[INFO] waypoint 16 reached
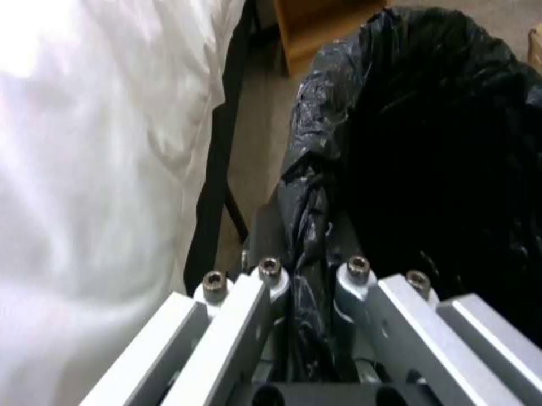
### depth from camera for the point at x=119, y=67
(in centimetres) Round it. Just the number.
21

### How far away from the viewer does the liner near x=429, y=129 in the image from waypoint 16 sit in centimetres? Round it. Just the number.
18

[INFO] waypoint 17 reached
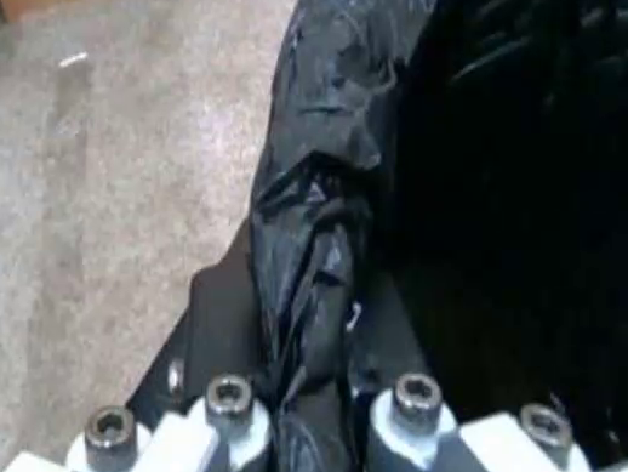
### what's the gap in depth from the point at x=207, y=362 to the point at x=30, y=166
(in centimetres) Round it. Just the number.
55

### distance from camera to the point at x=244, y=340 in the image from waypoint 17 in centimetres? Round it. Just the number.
11

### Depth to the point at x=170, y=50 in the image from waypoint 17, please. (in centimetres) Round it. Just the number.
77

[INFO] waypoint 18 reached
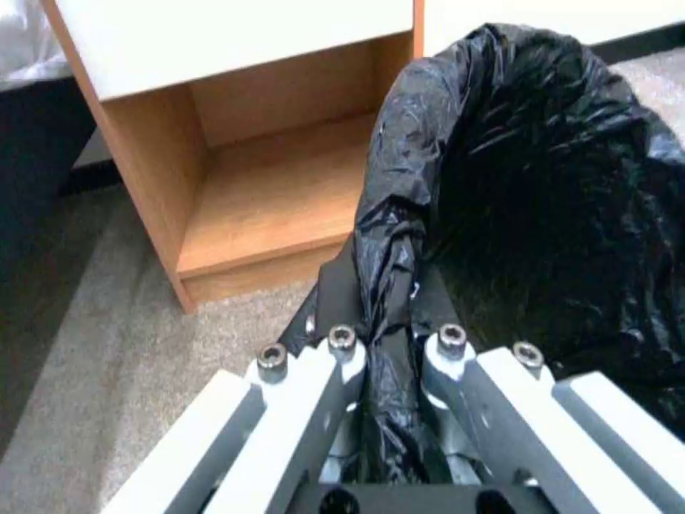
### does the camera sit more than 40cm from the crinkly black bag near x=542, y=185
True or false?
False

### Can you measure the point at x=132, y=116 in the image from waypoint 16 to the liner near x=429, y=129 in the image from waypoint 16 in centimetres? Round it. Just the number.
22

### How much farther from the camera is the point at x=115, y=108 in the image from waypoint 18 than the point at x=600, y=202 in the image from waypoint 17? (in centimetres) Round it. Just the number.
21

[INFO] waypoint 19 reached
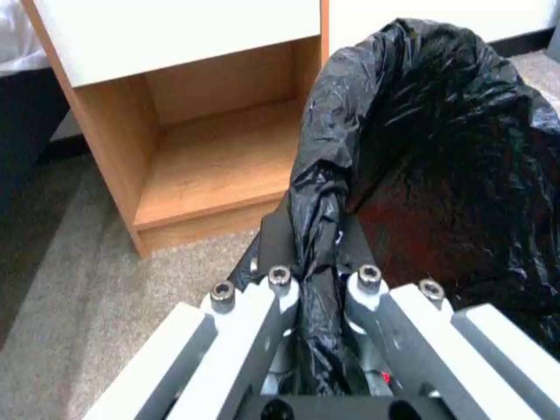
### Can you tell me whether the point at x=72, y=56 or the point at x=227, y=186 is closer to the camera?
point at x=72, y=56

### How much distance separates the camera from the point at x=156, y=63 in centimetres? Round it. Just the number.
41

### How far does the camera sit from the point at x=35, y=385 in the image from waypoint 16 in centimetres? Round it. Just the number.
12

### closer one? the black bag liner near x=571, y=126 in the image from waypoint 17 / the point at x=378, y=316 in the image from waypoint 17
point at x=378, y=316 in the image from waypoint 17

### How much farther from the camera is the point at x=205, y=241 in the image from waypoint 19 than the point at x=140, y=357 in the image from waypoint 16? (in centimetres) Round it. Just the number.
53

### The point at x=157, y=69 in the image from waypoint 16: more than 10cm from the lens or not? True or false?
True

